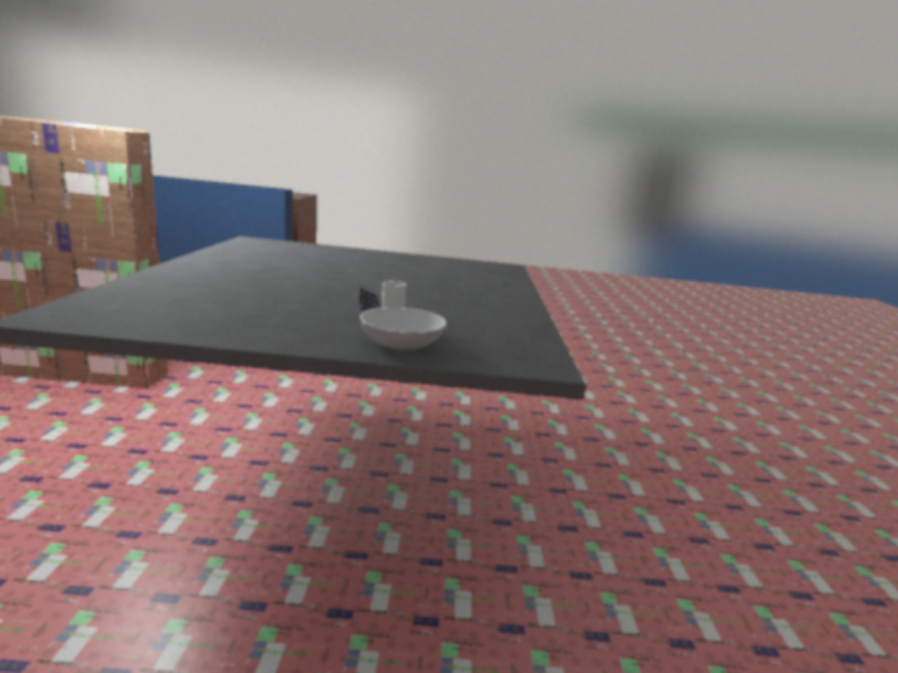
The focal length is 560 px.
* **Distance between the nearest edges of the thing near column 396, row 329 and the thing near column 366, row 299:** 84 mm
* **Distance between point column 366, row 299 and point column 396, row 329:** 149 mm
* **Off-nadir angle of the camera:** 72 degrees
